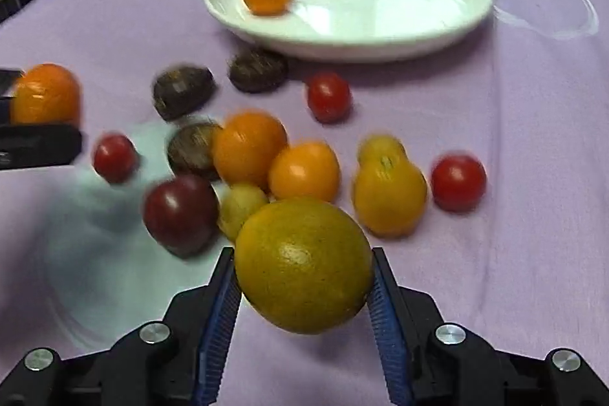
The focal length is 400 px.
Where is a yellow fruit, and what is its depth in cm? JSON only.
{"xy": [303, 261], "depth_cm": 9.6}
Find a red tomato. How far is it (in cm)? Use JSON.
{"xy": [458, 176], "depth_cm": 18.8}
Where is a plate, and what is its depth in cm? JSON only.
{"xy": [397, 2], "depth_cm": 34.8}
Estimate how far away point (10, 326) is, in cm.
16.8
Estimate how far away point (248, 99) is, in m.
0.278
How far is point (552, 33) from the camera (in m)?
0.297
